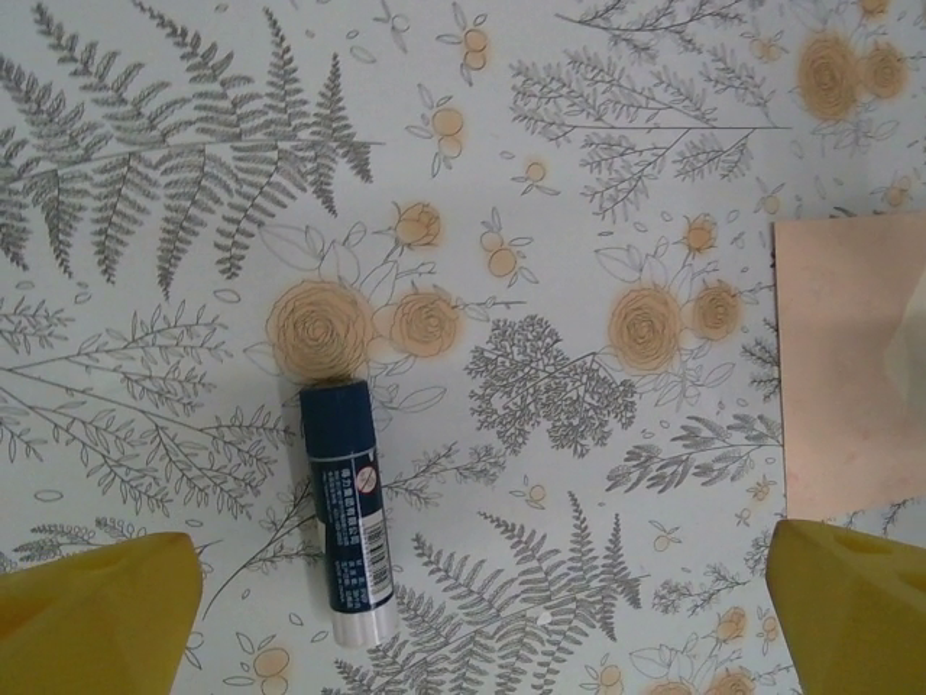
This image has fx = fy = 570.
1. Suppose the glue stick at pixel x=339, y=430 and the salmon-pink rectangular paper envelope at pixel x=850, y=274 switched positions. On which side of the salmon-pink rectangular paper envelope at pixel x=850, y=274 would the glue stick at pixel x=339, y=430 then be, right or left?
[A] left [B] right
B
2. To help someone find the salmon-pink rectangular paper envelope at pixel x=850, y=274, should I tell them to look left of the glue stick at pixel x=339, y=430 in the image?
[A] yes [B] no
B
